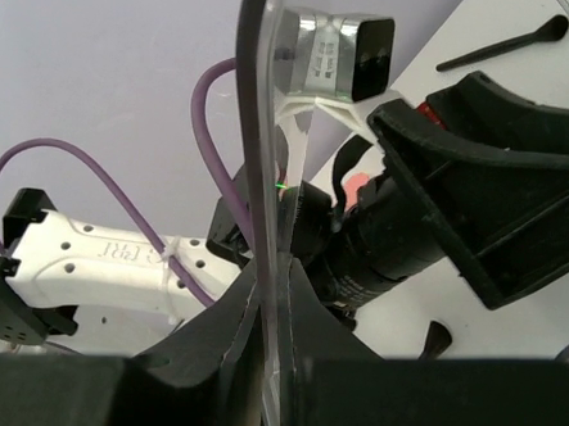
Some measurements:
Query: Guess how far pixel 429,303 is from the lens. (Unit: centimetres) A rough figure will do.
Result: The camera is 54 cm from pixel 429,303.
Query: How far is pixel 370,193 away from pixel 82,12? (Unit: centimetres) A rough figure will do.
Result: It comes to 57 cm.
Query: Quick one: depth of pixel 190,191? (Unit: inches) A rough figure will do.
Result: Around 34 in.
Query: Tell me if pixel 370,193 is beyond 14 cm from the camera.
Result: Yes.
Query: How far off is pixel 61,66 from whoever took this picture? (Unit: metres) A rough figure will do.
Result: 0.71 m or so.
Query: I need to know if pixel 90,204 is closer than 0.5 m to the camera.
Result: No.
